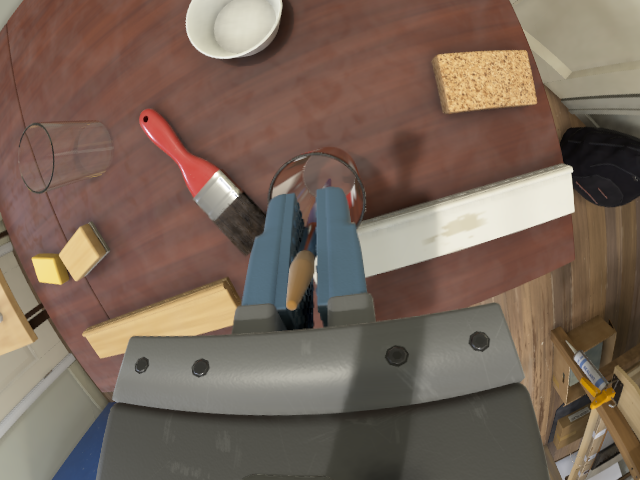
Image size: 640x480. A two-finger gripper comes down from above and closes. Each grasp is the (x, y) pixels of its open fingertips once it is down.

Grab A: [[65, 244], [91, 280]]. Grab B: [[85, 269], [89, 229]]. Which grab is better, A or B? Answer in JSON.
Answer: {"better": "A", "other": "too_narrow"}

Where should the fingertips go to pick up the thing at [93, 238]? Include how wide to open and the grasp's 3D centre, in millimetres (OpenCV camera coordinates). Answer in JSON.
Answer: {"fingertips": [[74, 230], [100, 270]], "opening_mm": 77, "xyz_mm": [-363, 17, 401]}

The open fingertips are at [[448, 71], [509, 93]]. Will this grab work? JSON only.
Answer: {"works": false, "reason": "too_narrow"}

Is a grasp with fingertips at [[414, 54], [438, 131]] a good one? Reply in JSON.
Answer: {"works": false, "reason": "slips"}

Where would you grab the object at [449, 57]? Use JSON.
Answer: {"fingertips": [[474, 46], [489, 118]]}

